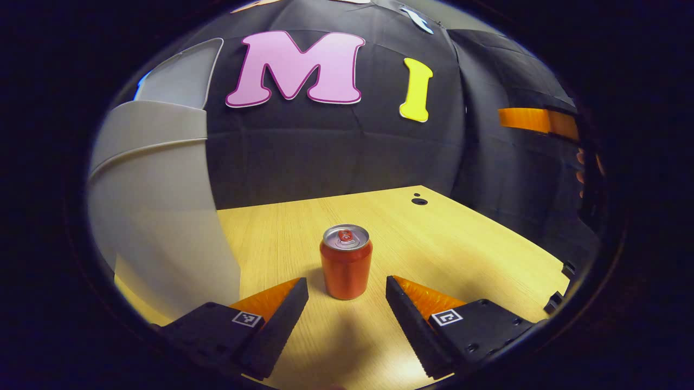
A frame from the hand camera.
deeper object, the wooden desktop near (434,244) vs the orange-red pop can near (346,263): the wooden desktop
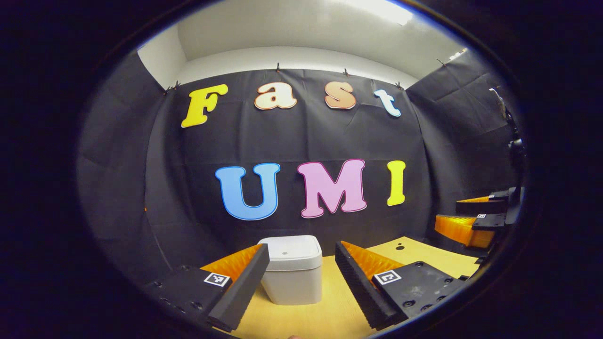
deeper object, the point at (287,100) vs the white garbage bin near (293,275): the point at (287,100)
